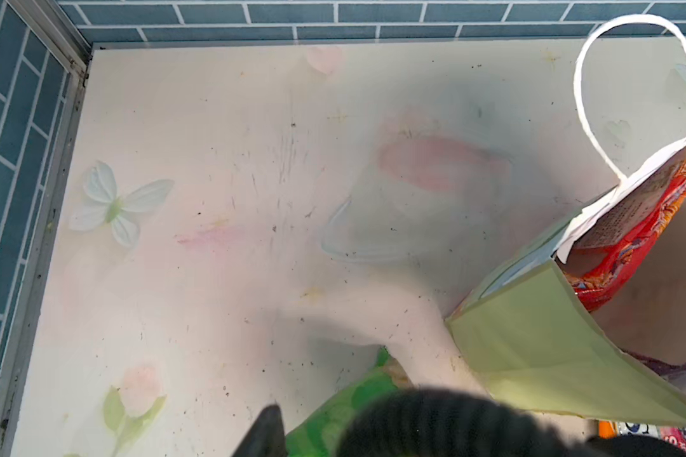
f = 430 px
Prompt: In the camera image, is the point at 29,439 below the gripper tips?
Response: yes

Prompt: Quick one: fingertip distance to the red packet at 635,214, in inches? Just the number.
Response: 12.5

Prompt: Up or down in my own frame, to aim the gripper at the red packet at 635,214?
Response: down

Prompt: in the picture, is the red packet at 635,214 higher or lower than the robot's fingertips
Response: higher

